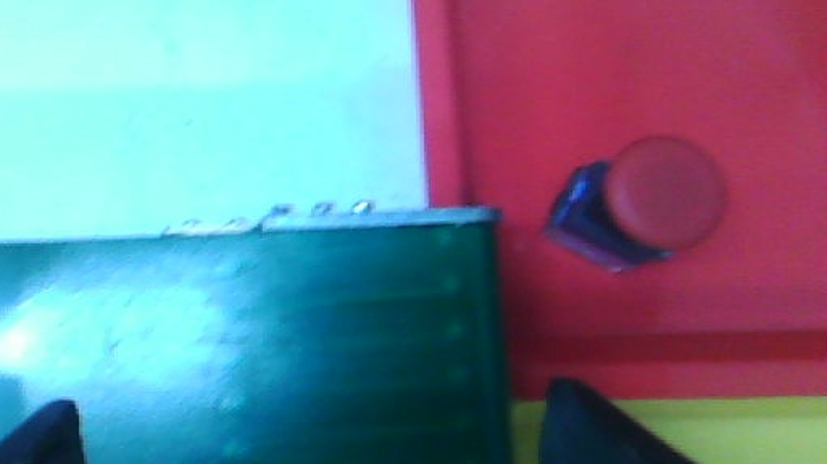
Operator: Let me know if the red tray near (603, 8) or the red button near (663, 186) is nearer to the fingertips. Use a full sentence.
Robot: Out of the red tray near (603, 8) and the red button near (663, 186), the TCP is closer to the red button.
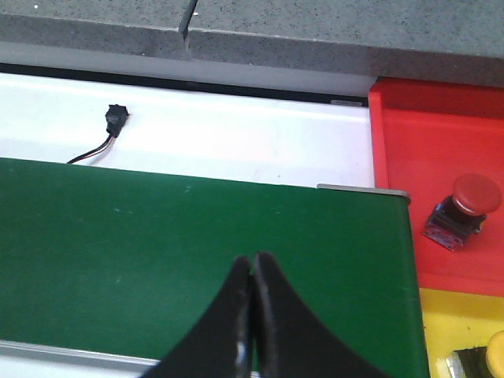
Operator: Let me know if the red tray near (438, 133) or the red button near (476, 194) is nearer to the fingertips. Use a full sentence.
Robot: Out of the red tray near (438, 133) and the red button near (476, 194), the TCP is closer to the red button.
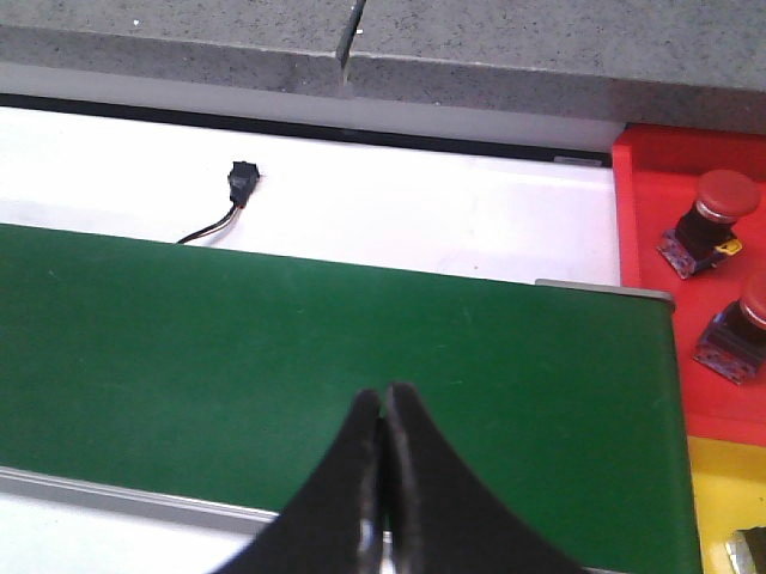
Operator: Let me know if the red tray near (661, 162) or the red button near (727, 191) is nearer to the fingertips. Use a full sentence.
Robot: Out of the red tray near (661, 162) and the red button near (727, 191), the TCP is closer to the red button.
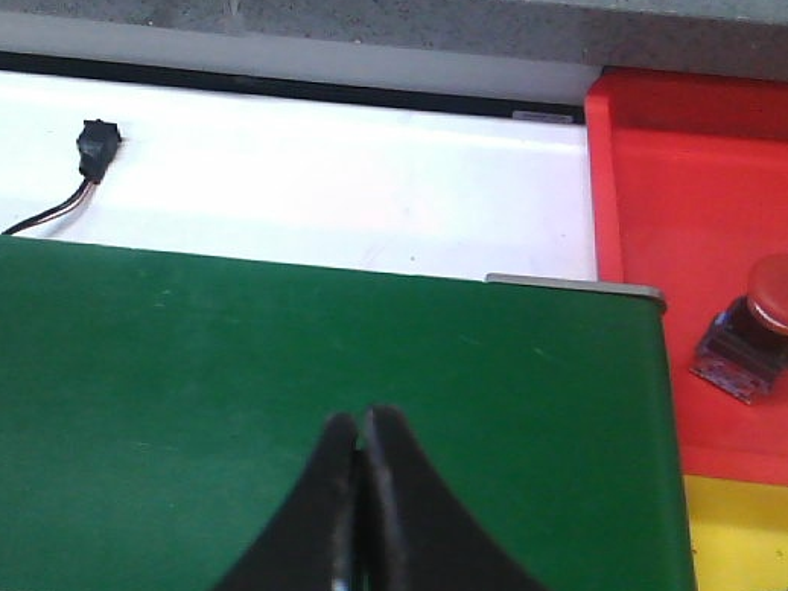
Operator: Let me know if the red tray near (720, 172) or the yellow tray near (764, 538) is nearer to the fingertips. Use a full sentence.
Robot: Out of the red tray near (720, 172) and the yellow tray near (764, 538), the TCP is closer to the yellow tray.
